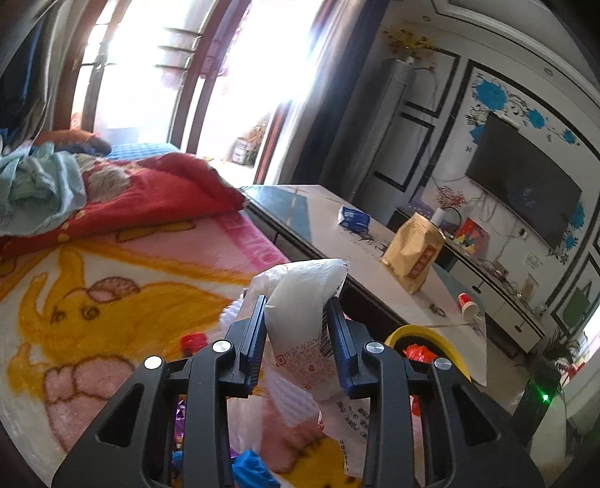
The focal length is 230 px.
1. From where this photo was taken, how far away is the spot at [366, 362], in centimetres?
~7.2 centimetres
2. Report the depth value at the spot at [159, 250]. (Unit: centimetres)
~33.2 centimetres
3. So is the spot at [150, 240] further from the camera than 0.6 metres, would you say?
No
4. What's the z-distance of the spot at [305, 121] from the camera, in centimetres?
~160.1 centimetres
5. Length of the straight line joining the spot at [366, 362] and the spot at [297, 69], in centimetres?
~202.6 centimetres
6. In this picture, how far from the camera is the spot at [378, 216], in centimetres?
~240.5 centimetres
